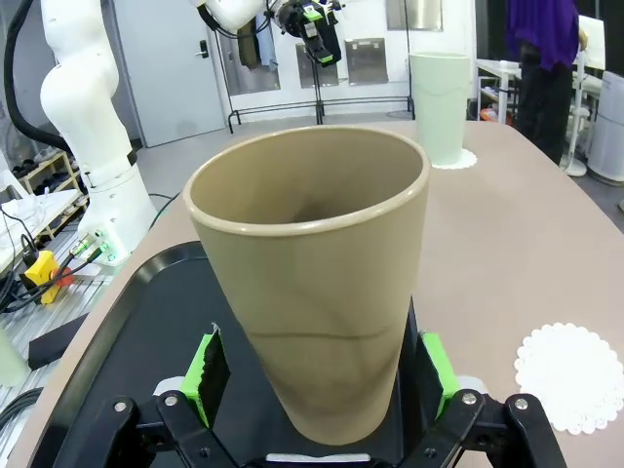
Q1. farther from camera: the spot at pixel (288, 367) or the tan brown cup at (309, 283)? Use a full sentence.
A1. Of the spot at pixel (288, 367) and the tan brown cup at (309, 283), the one farther from the camera is the spot at pixel (288, 367).

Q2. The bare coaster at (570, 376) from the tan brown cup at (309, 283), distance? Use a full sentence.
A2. The straight-line distance between the bare coaster at (570, 376) and the tan brown cup at (309, 283) is 22.1 cm.

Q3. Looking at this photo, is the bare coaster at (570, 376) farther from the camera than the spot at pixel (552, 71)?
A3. nope

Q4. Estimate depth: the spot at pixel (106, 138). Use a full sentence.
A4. Measured from the camera, the spot at pixel (106, 138) is 50.8 cm away.

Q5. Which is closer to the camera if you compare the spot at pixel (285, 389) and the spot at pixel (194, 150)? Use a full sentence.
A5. Depth-wise, of the spot at pixel (285, 389) and the spot at pixel (194, 150), the nearer is the spot at pixel (285, 389).

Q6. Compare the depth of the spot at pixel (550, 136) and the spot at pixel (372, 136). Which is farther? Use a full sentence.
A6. In this photo, of the spot at pixel (550, 136) and the spot at pixel (372, 136), the more distant one is the spot at pixel (550, 136).

